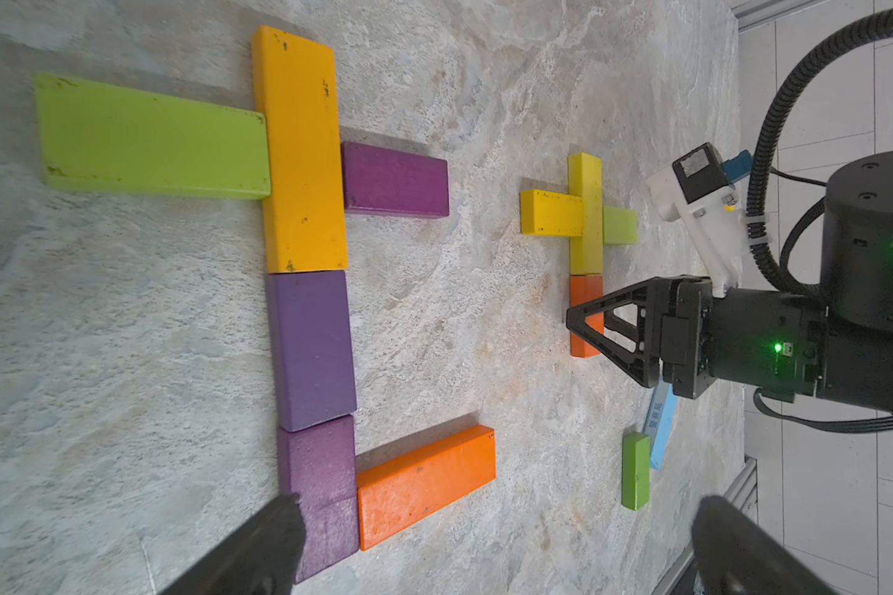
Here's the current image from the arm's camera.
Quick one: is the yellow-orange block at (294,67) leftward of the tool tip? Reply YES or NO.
YES
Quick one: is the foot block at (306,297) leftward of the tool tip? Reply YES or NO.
YES
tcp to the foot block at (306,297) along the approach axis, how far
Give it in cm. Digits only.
8.4
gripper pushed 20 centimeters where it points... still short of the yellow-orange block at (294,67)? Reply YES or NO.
NO
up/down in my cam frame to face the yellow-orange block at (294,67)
up
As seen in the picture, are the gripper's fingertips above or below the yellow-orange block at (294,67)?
below
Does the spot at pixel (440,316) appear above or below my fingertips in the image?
above
